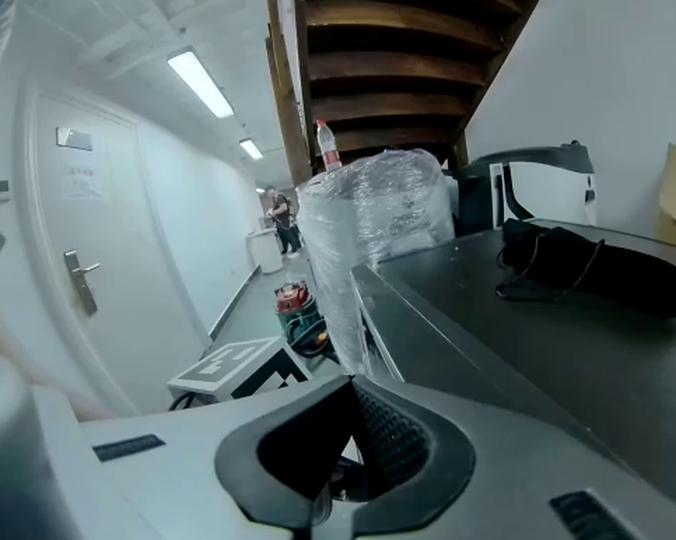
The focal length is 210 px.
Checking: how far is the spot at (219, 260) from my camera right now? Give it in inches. About 95.3 in from the camera.
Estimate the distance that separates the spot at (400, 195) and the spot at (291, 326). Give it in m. My estimate is 1.091 m.
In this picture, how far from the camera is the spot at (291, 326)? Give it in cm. 136.7 cm.
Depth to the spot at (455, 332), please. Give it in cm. The depth is 14.7 cm.
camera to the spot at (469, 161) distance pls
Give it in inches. 56.2 in from the camera.
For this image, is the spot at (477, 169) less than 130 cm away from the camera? Yes.
